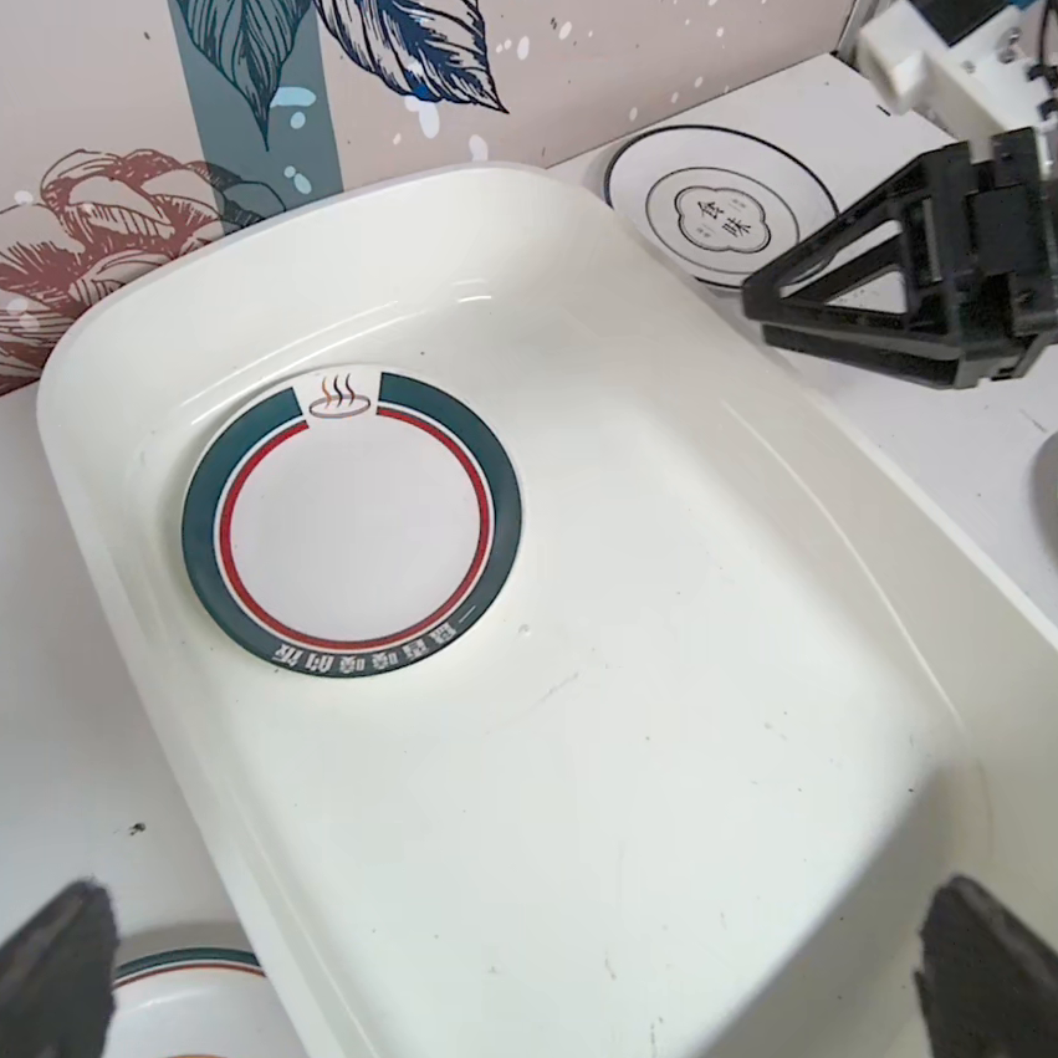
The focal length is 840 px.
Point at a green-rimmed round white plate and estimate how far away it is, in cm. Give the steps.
Position in the image: (351, 509)
Opposite edges: (234, 640), (467, 406)
Size in pixels = sqrt((467 - 234)^2 + (640 - 406)^2) = 330 px
Real size ≈ 17.8 cm
Depth = focal length * real size / size in pixels = 840 * 17.8 / 330 = 45.3 cm
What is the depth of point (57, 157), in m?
0.45
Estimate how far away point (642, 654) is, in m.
0.43
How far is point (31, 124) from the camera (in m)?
0.43
